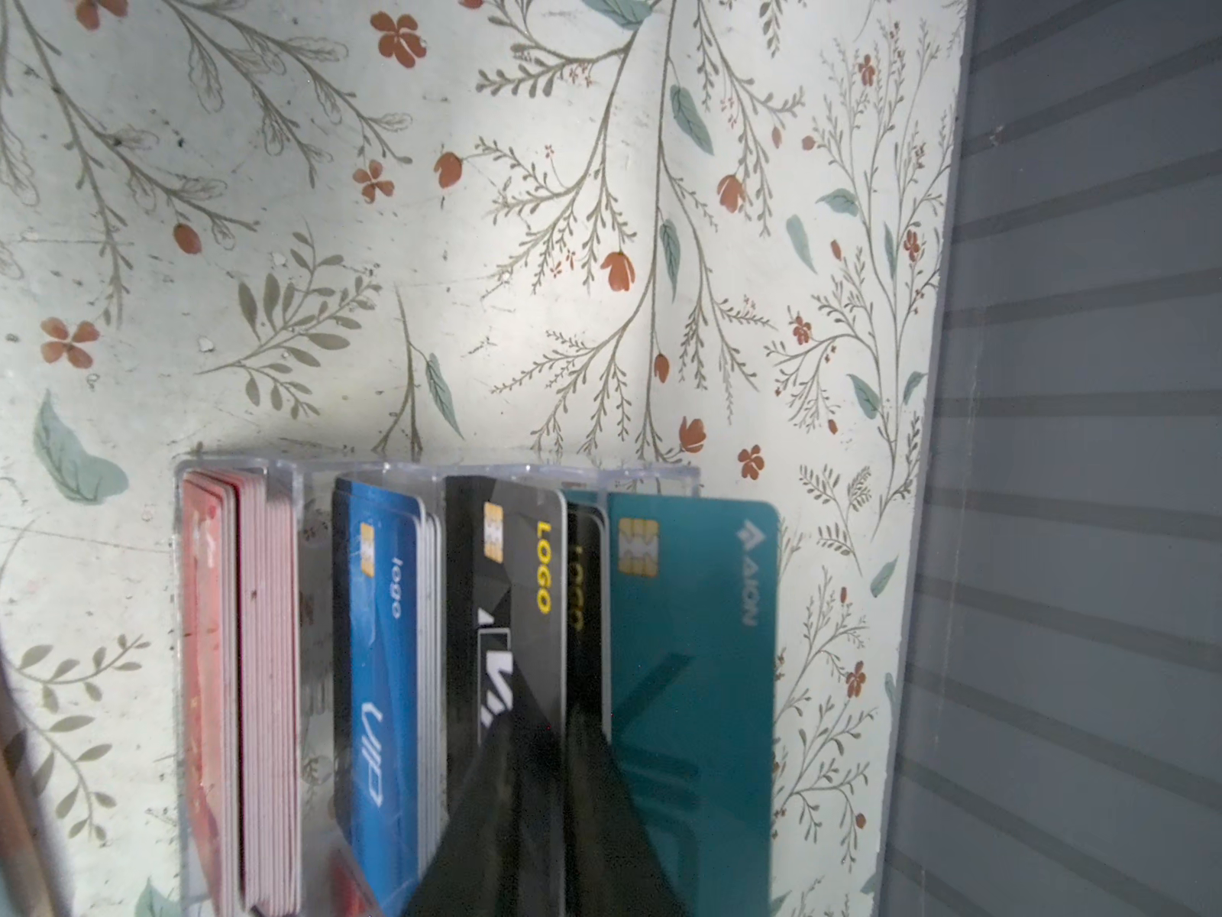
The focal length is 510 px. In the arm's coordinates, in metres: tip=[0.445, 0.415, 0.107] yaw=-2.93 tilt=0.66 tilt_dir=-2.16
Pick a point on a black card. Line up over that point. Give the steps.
Black card: at (515, 605)
Going straight down, the gripper lands at: (541, 740)
Error right in the image ≈ -0.003 m
Error up in the image ≈ 0.022 m
Image right, in the arm's axes = (cos(yaw), sin(yaw)) = (cos(-2.93), sin(-2.93)) = (-0.978, -0.210)
Image up, in the arm's axes = (-sin(yaw), cos(yaw)) = (0.210, -0.978)
Move = error right · image right + error up · image up = -0.003 · (-0.978, -0.210) + 0.022 · (0.210, -0.978) = (0.008, -0.021) m
New position = tip + move = (0.445, 0.415) + (0.008, -0.021) = (0.453, 0.394) m
Distance to move = √(0.008² + (-0.021)²) = 0.022 m
Lined up to begin with (within 0.02 m)? 0.022 ≥ 0.02, so no
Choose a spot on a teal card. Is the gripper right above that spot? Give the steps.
Teal card: at (690, 636)
Going straight down, the gripper lands at: (541, 740)
Error right in the image ≈ 0.031 m
Error up in the image ≈ 0.014 m
Image right, in the arm's axes = (cos(yaw), sin(yaw)) = (cos(-2.93), sin(-2.93)) = (-0.978, -0.210)
Image up, in the arm's axes = (-sin(yaw), cos(yaw)) = (0.210, -0.978)
Move = error right · image right + error up · image up = 0.031 · (-0.978, -0.210) + 0.014 · (0.210, -0.978) = (-0.027, -0.020) m
New position = tip + move = (0.445, 0.415) + (-0.027, -0.020) = (0.418, 0.395) m
Distance to move = √((-0.027)² + (-0.020)²) = 0.034 m
Lined up (within 0.02 m)? 0.034 ≥ 0.02, so no
